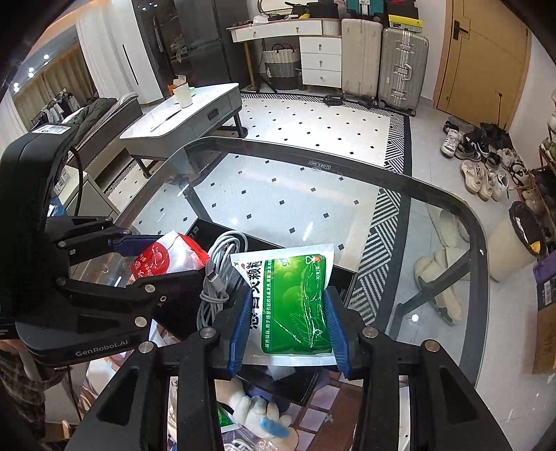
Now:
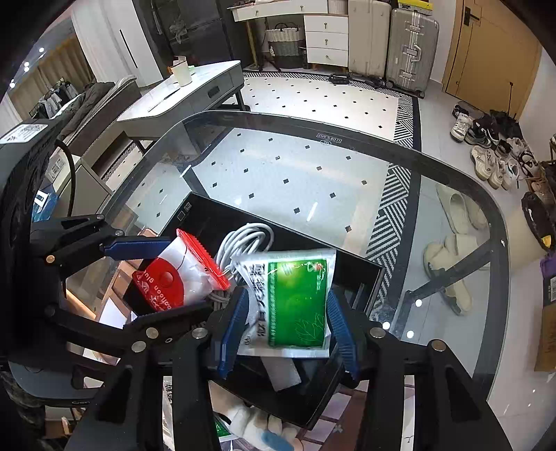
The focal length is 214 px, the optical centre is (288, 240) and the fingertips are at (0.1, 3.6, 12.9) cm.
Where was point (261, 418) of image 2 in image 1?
[260, 405]
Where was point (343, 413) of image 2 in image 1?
[333, 402]
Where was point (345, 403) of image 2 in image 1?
[334, 394]
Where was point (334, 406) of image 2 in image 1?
[325, 397]
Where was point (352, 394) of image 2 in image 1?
[340, 386]
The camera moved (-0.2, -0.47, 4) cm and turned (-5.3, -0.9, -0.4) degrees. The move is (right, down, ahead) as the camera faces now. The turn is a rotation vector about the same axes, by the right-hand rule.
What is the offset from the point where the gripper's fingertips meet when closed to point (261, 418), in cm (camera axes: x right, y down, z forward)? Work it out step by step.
Same point in image 1: (260, 405)
Lens distortion: too large to triangulate
Estimated depth ≈ 13.1 cm
Right of the camera ≈ -2.3 cm
Down from the camera ≈ 14.8 cm
From the fingertips = (right, down, depth) - fingertips = (-2.3, 14.8, 13.1) - (0.1, 3.6, 12.9) = (-2.4, 11.2, 0.2) cm
If I closed now, would that point be between the fingertips? no
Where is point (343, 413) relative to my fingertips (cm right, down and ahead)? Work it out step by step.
Same point in image 1: (333, 402)
Lens distortion: too large to triangulate
Estimated depth ≈ 14.0 cm
Right of the camera ≈ 4.9 cm
Down from the camera ≈ 15.5 cm
From the fingertips = (right, down, depth) - fingertips = (4.9, 15.5, 14.0) - (0.1, 3.6, 12.9) = (4.8, 11.9, 1.1) cm
If I closed now, would that point be between the fingertips? no
